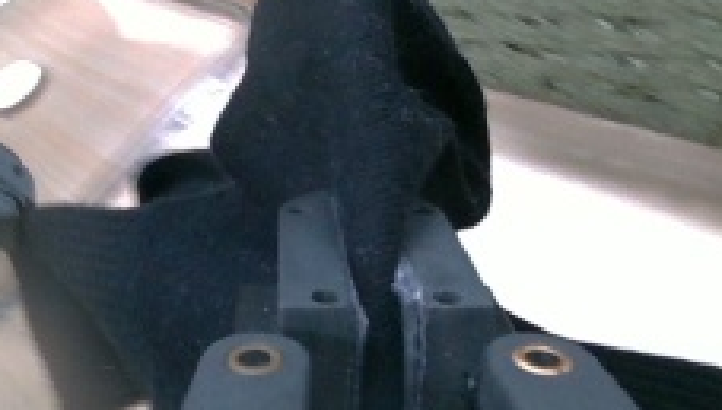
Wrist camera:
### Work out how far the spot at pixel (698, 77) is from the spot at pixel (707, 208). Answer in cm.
My estimate is 3.4 cm.

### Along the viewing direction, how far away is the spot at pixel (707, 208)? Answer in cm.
Close to 18.7 cm.

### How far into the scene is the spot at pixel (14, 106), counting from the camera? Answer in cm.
Looks like 38.6 cm.

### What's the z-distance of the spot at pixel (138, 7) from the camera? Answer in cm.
Close to 39.2 cm.

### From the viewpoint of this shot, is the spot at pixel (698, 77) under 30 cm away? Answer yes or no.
Yes.

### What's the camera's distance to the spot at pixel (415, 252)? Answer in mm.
The camera is 90 mm from the spot at pixel (415, 252).

